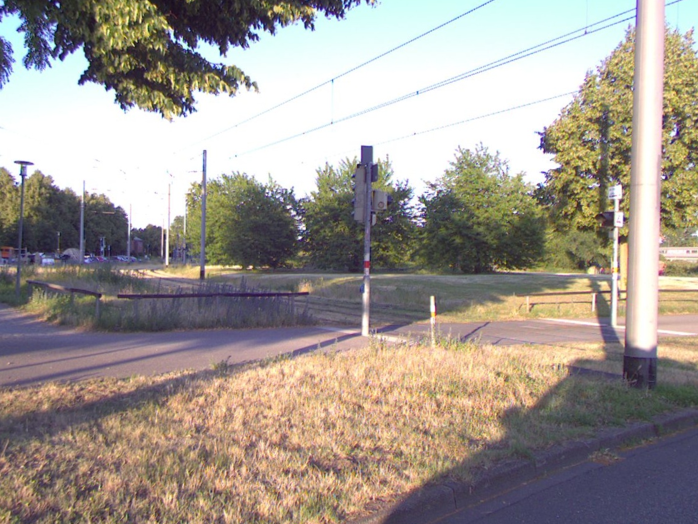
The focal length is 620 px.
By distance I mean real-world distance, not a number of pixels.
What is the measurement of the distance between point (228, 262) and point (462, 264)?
63.4 ft

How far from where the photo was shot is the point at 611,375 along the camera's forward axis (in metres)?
8.55

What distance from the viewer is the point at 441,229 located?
162 ft

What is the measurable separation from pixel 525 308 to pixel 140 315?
1207 cm

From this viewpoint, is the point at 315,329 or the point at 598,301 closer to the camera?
the point at 315,329

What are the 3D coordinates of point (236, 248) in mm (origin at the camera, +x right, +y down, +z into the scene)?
(-9538, -1112, 51564)

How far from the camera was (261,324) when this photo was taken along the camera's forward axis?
45.3 ft

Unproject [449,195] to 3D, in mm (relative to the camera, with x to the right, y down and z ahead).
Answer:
(7494, -4878, 49013)

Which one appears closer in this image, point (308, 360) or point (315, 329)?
point (308, 360)

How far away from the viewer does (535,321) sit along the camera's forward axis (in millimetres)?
17687

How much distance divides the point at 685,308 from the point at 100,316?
18.0 meters

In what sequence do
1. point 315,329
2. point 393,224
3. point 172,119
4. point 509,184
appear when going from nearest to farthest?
point 172,119 < point 315,329 < point 509,184 < point 393,224

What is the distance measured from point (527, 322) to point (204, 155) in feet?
100

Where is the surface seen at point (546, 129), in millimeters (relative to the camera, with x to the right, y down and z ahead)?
(7016, -4616, 23802)

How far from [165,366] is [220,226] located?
46578 mm

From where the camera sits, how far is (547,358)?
10.0m

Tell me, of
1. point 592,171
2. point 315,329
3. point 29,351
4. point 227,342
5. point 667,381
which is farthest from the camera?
point 592,171

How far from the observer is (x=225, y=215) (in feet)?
174

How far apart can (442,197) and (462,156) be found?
412 centimetres

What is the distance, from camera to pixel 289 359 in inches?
346

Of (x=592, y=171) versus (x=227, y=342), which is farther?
(x=592, y=171)

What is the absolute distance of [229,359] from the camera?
29.4 feet

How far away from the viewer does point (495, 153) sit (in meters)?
53.6
